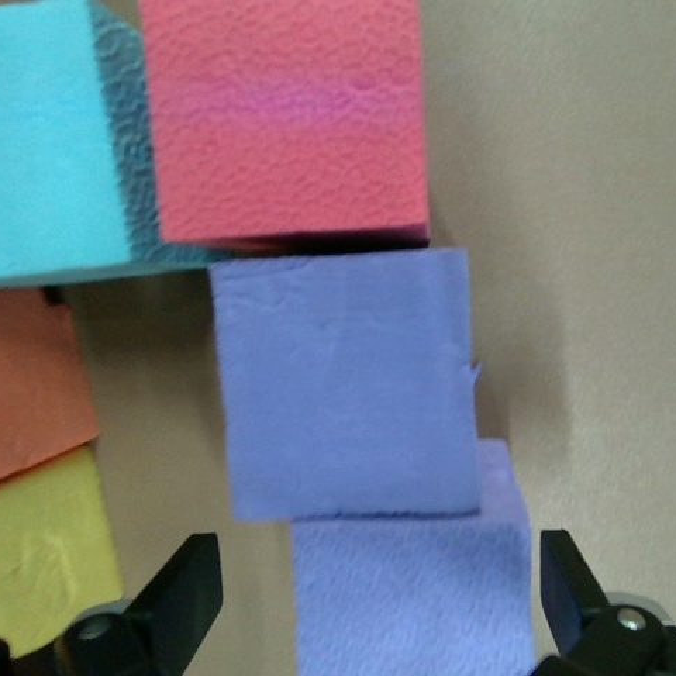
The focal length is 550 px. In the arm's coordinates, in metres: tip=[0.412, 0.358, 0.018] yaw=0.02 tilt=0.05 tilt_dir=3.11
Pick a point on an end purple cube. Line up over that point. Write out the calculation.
End purple cube: at (416, 592)
Spot straight below the gripper: (381, 538)
Gap right in the image ≈ 0.012 m
Gap up in the image ≈ 0.006 m (measured in the arm's xy plane; from this camera angle, the point appears below the landing spot)
Image right, in the arm's axes = (cos(yaw), sin(yaw)) = (cos(0.02), sin(0.02)) = (1.000, 0.020)
Image up, in the arm's axes = (-sin(yaw), cos(yaw)) = (-0.020, 1.000)
Move = gap right × image right + gap up × image up = 0.012 × (1.000, 0.020) + 0.006 × (-0.020, 1.000) = (0.012, 0.006) m
New position = tip + move = (0.412, 0.358) + (0.012, 0.006) = (0.424, 0.364) m
Length of the move = √(0.012² + 0.006²) = 0.013 m
Lined up before moving (within 0.02 m)? 0.013 < 0.02, so yes
